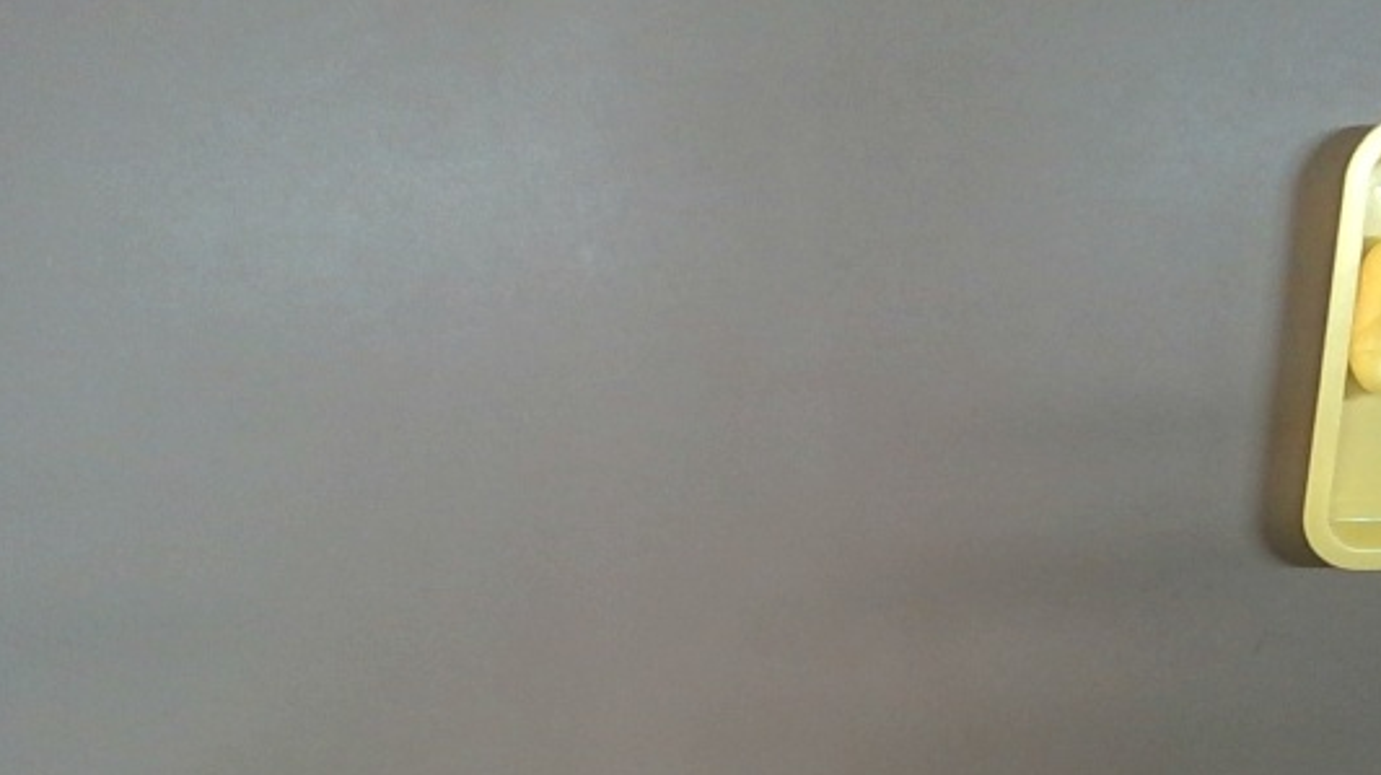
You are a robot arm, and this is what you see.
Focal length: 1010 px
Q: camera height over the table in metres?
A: The camera is 0.622 meters above the table.
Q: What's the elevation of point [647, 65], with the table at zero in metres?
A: Point [647, 65] is 0.000 meters above the table.
